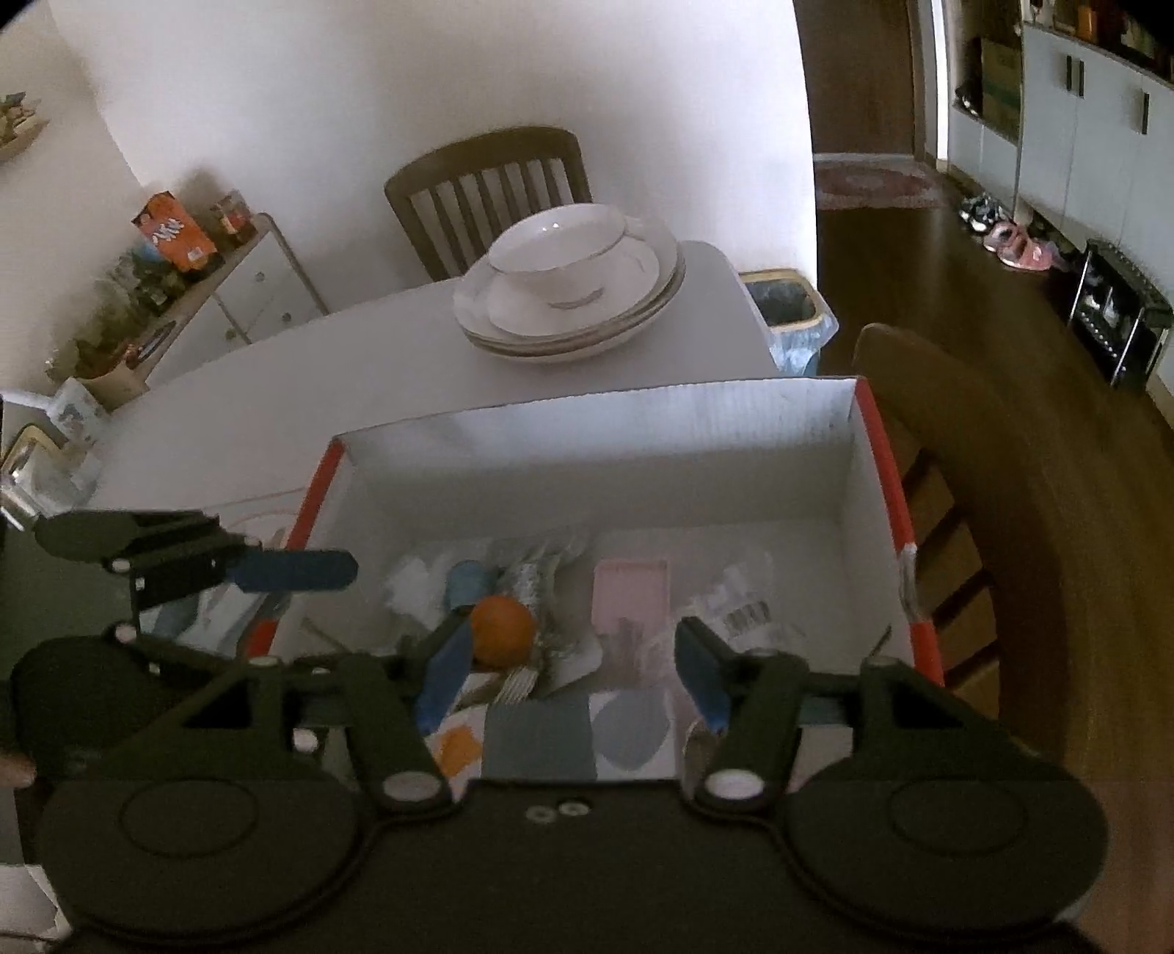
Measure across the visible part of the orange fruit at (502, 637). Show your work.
Physical size ≈ 3.7 cm
Endpoints: (502, 595), (502, 669)
Size in pixels = 669 − 595 = 74 px
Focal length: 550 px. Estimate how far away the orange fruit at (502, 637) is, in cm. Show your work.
Distance = focal length × physical size ÷ size in pixels = 550 × 3.7 ÷ 74 = 27.5 cm
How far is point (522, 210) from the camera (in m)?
1.087
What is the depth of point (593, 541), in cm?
33.1
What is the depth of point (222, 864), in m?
0.036
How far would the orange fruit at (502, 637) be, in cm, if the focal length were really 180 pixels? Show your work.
Distance = focal length × physical size ÷ size in pixels = 180 × 3.7 ÷ 74 = 9.0 cm
